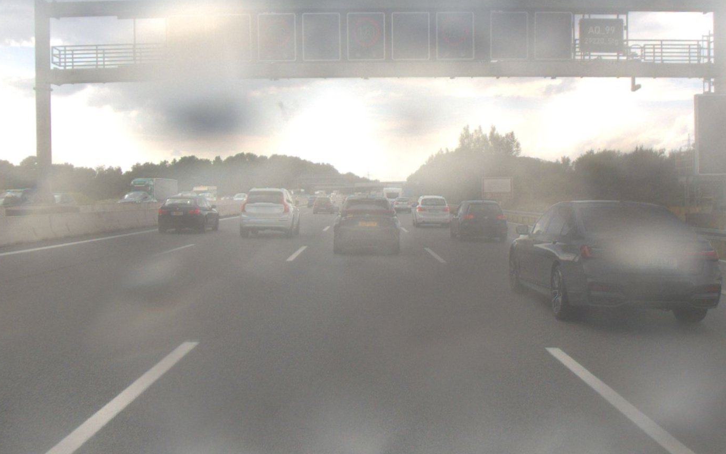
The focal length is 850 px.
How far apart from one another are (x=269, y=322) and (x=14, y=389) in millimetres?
3962

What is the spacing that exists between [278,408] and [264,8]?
28673mm

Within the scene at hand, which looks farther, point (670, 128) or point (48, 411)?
point (670, 128)

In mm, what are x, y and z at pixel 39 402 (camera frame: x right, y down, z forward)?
(-2430, 1257, 6507)

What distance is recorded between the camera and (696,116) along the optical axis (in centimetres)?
3275

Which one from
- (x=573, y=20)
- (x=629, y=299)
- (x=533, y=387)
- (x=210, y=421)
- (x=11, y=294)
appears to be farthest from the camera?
(x=573, y=20)

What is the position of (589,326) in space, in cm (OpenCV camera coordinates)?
(247, 104, 932)

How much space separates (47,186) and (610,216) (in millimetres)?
28401

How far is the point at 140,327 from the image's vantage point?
10237 millimetres

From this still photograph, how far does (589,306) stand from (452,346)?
156 centimetres

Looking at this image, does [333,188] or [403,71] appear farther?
[403,71]

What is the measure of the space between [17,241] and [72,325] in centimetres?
1622

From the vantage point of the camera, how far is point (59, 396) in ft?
22.0

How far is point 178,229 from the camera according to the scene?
105 feet

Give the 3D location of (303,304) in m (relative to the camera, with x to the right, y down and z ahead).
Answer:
(-0.88, 1.08, 12.65)

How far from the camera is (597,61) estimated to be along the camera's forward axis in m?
33.5

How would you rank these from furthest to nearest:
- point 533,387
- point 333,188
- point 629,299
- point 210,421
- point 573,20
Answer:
point 573,20 → point 333,188 → point 629,299 → point 533,387 → point 210,421

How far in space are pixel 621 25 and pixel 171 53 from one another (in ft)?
58.0

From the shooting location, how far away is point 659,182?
9405mm

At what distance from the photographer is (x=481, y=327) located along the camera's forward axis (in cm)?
1057

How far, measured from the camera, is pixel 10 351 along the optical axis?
8.61m

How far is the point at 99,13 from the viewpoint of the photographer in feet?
109

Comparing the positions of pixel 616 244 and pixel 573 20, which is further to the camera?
pixel 573 20
